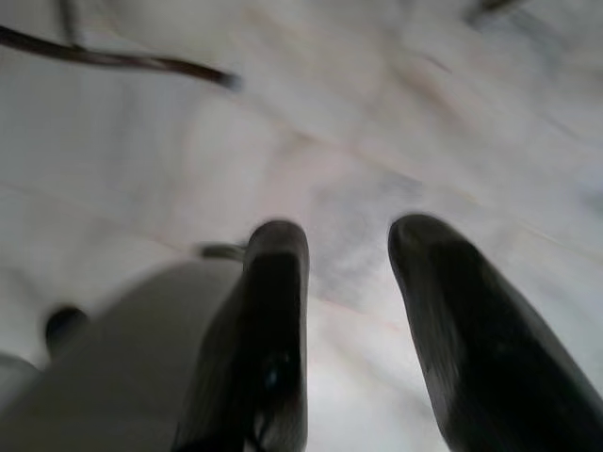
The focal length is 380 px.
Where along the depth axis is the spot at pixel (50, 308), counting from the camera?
0.608 m
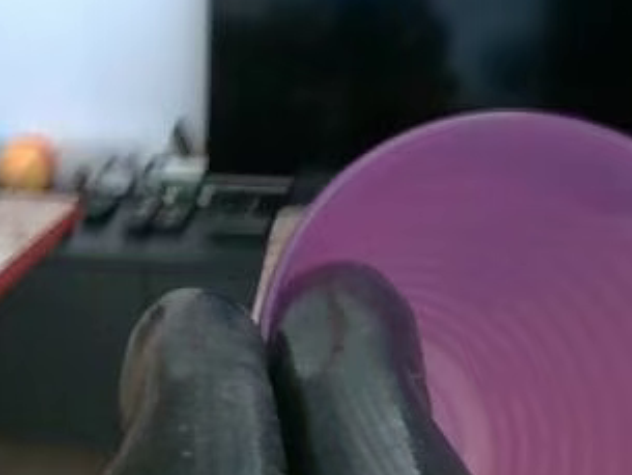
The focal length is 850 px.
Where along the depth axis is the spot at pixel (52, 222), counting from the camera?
0.849 m
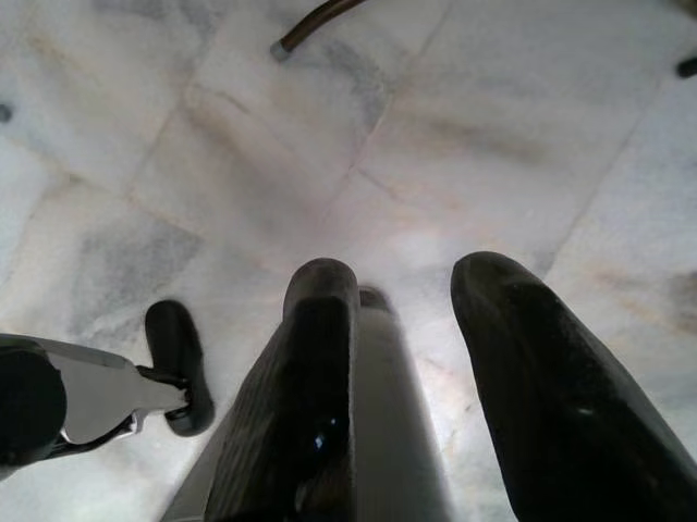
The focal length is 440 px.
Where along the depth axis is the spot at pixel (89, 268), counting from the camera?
0.636 m
